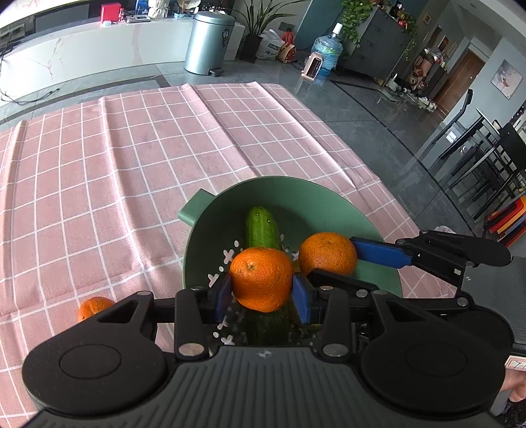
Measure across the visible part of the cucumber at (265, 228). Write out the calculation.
True span ≈ 2.9 cm
Edges: (245, 228), (277, 228)
Apparent span = 277 − 245 = 32 px
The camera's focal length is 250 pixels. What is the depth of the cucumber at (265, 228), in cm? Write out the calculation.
Depth = focal length × true span ÷ apparent span = 250 × 2.9 ÷ 32 = 22.7 cm
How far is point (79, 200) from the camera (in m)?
0.229
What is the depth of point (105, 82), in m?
1.016
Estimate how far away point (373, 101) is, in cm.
222.2
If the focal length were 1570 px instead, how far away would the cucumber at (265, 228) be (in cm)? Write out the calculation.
Depth = focal length × true span ÷ apparent span = 1570 × 2.9 ÷ 32 = 142.3 cm
